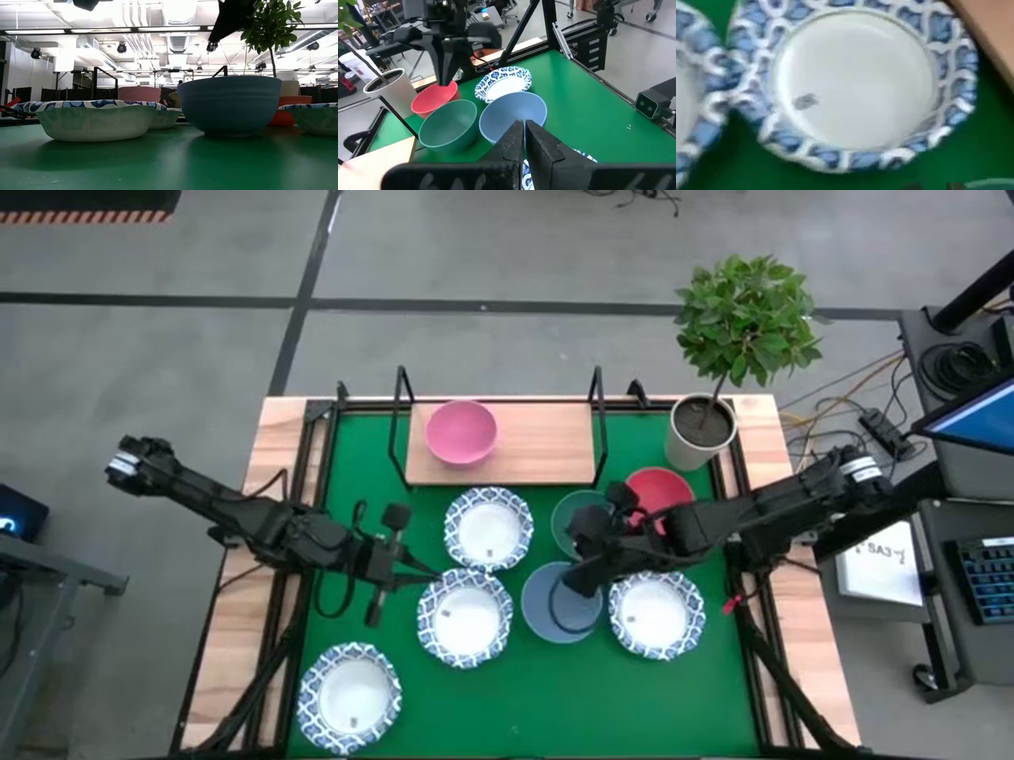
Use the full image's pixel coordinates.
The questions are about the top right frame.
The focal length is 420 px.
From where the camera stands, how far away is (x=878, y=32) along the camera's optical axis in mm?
359

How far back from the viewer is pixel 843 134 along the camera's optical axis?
309mm

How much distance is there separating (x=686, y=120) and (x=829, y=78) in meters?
0.107

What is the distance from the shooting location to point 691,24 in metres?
0.310

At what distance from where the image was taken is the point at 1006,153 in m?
0.307

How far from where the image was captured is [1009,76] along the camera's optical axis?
11.81 inches

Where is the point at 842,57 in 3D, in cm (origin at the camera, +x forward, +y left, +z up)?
(34.6, 0.1, 3.0)

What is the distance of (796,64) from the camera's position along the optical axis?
1.117ft

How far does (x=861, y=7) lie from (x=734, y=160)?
16.0 centimetres

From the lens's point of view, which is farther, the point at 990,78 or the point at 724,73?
the point at 990,78

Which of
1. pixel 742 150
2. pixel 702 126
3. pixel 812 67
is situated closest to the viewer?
pixel 702 126

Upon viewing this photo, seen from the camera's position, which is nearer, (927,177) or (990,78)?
(927,177)

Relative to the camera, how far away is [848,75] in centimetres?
33.8

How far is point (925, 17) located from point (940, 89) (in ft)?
0.201

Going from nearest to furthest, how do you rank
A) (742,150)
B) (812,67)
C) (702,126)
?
(702,126)
(742,150)
(812,67)

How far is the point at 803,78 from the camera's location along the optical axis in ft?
1.100

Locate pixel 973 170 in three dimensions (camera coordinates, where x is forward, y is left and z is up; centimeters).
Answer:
(29.9, -9.7, -5.6)

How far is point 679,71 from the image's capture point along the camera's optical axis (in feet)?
1.087

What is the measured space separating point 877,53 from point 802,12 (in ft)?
0.222

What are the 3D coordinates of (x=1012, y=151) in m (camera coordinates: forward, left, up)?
(0.307, -0.130, -0.044)

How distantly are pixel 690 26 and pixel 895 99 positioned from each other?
15.4 centimetres

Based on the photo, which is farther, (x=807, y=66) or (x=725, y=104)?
(x=807, y=66)

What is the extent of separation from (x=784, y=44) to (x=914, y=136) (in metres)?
0.131
